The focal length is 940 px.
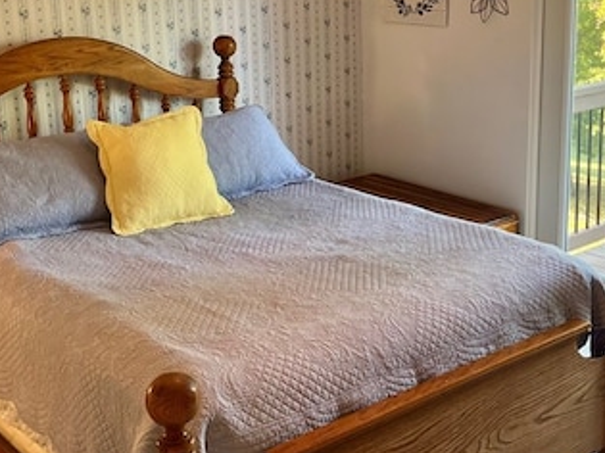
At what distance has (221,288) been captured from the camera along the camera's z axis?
2664 millimetres

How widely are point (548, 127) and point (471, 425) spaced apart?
1866mm

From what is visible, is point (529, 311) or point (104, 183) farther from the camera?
point (104, 183)

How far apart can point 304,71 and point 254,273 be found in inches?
75.0

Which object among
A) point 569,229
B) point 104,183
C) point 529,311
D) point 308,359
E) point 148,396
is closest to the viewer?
point 148,396

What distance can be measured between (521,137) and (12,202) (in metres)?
2.11

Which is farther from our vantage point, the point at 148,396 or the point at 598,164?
the point at 598,164

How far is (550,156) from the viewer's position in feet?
13.0

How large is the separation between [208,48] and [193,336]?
2.10 meters

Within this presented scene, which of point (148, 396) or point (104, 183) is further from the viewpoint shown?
point (104, 183)

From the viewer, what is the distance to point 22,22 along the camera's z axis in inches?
143

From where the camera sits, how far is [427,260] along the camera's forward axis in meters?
2.81

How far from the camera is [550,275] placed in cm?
270

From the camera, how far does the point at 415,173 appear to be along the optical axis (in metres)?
4.56

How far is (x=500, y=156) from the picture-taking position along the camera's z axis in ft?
13.5

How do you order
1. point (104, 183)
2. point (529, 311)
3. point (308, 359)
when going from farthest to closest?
point (104, 183), point (529, 311), point (308, 359)

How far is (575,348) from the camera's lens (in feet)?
8.66

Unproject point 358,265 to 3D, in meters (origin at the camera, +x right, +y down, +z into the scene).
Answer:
(0.17, 0.12, 2.80)

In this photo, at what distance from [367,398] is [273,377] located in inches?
9.8

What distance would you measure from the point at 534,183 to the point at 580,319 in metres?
1.41

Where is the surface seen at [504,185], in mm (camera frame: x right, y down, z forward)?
(896, -183, 4136)

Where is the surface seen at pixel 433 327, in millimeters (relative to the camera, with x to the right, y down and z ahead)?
(335, 257, 2410)

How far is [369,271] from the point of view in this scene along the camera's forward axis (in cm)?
274
